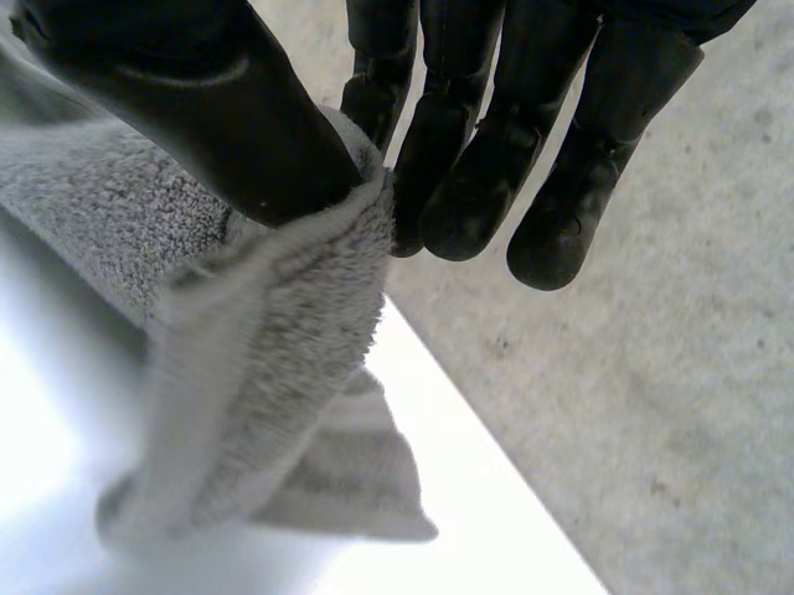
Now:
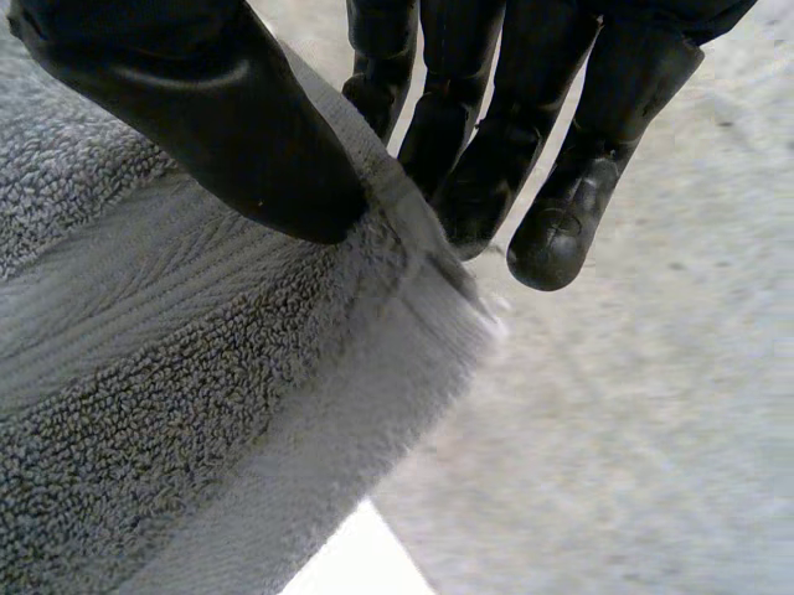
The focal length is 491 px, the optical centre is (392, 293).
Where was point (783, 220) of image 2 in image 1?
out of view
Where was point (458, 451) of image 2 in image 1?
[698, 490]
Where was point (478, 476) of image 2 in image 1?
[730, 524]
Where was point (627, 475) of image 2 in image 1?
out of view
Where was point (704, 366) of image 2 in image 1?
out of view
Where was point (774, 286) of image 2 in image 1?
out of view
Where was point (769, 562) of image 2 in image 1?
out of view
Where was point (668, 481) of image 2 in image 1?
out of view
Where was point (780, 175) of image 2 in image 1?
out of view
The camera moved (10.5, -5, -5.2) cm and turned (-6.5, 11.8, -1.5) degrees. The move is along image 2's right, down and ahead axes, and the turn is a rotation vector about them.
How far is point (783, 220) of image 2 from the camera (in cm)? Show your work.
Match in image 1: out of view, so can't triangulate
Estimated depth ≈ 46.9 cm
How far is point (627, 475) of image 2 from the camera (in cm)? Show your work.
Match in image 1: out of view, so can't triangulate
Estimated depth ≈ 52.1 cm
